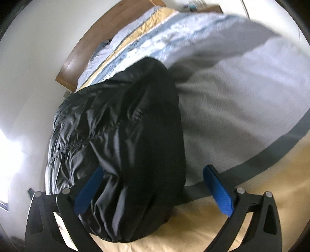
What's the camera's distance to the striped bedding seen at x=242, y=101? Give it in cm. 14.2 cm
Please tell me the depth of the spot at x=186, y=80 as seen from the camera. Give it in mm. 226 mm
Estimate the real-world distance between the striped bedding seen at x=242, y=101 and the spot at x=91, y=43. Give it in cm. 171.4 cm
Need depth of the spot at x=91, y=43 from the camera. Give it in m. 1.084 m
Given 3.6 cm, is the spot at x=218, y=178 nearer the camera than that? no
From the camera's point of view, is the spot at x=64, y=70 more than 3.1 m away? no
